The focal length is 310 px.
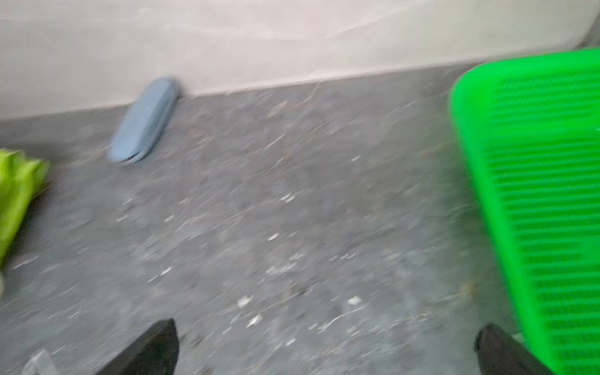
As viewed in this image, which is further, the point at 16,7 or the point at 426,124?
the point at 16,7

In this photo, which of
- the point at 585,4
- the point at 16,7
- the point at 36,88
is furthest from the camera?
the point at 36,88

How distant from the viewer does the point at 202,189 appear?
0.456 m

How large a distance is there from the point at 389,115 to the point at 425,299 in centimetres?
24.9

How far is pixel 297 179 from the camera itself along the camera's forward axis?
0.430 meters

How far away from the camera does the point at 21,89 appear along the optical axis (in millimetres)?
599

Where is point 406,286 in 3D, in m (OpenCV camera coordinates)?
(0.118, 0.101, 0.335)

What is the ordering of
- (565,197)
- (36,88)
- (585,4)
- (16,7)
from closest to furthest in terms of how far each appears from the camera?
(565,197) < (585,4) < (16,7) < (36,88)

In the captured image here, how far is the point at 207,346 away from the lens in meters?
0.354

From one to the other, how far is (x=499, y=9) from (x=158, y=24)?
0.524m

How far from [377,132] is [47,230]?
0.489m

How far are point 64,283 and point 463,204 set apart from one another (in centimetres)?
50.9

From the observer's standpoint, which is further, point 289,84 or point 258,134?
point 289,84

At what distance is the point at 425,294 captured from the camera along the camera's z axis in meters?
0.328

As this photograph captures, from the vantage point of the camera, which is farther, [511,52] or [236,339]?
[511,52]

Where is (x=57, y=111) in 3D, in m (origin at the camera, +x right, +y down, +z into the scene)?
(-0.454, -0.139, 0.616)

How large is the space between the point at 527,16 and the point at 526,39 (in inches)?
1.55

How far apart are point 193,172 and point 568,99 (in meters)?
0.513

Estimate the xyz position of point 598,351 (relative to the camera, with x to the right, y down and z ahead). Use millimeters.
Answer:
(272, 139, 266)

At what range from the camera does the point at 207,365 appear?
0.345 m

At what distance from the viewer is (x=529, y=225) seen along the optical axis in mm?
327

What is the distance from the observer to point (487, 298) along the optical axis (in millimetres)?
312

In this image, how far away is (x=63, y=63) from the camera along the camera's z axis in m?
0.546
